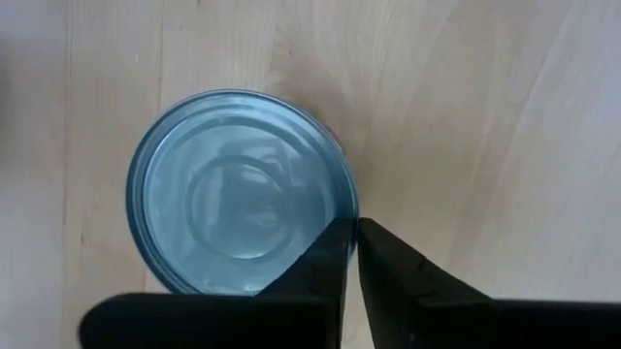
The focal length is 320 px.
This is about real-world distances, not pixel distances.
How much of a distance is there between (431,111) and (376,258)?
0.070 meters

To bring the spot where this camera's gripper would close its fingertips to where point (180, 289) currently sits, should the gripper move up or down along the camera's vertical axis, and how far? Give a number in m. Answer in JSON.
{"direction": "down", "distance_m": 0.020}

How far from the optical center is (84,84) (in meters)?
0.136

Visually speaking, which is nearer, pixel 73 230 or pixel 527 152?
pixel 527 152

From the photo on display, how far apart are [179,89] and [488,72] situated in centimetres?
12.1

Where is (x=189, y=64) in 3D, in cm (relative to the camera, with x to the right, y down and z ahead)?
(-5.1, -4.6, 12.8)

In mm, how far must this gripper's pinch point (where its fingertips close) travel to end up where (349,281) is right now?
43

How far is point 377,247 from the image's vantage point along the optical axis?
0.260 feet

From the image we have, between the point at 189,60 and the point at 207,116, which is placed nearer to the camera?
the point at 207,116

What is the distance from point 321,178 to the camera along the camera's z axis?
0.102m

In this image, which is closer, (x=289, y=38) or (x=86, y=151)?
(x=289, y=38)

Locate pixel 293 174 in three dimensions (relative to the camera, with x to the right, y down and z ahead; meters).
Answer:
(-0.007, -0.001, 0.104)

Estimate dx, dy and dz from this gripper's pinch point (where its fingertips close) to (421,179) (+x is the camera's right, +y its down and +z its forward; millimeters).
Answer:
(33, -18, 16)

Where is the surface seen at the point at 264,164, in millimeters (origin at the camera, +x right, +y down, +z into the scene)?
(-16, -4, 105)

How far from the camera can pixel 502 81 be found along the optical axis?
11.4cm

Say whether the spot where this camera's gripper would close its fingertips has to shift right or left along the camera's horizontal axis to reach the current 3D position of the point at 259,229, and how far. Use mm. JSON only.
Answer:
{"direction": "left", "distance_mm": 29}

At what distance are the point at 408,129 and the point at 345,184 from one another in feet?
0.132

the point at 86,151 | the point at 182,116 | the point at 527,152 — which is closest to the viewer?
the point at 182,116

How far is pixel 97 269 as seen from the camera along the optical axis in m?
0.158

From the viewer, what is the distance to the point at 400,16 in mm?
114

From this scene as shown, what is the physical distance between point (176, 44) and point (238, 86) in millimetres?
31

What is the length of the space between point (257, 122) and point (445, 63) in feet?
0.238

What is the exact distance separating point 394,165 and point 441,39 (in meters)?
0.049

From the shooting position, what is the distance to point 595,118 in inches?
4.42

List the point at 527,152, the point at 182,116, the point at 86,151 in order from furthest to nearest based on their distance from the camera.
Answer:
1. the point at 86,151
2. the point at 527,152
3. the point at 182,116

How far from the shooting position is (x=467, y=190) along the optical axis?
0.124 m

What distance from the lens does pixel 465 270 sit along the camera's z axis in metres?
0.132
